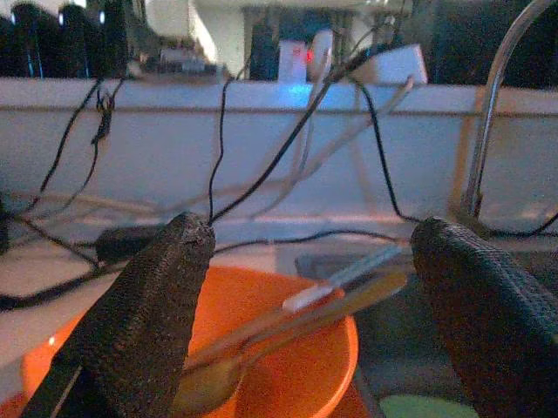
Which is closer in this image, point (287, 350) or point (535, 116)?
point (287, 350)

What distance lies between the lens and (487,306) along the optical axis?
68 mm

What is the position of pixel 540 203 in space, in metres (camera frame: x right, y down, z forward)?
(0.417, -0.012, 0.566)

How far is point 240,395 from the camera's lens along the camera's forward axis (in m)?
0.242

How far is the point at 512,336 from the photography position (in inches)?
2.42

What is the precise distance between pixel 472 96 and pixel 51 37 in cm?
60.5

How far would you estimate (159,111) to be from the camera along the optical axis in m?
0.477

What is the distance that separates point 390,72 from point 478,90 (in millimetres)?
132

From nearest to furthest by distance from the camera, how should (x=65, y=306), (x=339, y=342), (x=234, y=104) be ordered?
(x=339, y=342)
(x=65, y=306)
(x=234, y=104)

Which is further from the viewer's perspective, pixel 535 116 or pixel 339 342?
pixel 535 116

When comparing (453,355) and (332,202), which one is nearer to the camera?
(453,355)

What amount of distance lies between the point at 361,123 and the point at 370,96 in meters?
0.041

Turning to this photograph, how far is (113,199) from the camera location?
0.512 m

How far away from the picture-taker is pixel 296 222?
1.770 ft

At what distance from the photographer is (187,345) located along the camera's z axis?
0.081 m

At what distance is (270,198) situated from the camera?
1.739 feet

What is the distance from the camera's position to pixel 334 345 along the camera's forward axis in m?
0.226

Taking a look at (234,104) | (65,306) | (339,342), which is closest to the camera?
(339,342)

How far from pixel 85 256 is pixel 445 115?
1.765 ft

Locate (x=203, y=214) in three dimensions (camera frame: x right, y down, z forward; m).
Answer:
(-0.115, 0.006, 0.518)

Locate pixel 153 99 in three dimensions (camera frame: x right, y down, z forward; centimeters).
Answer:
(-17.1, -14.7, 46.4)

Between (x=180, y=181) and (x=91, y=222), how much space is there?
0.479 feet

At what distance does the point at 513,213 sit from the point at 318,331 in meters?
0.485
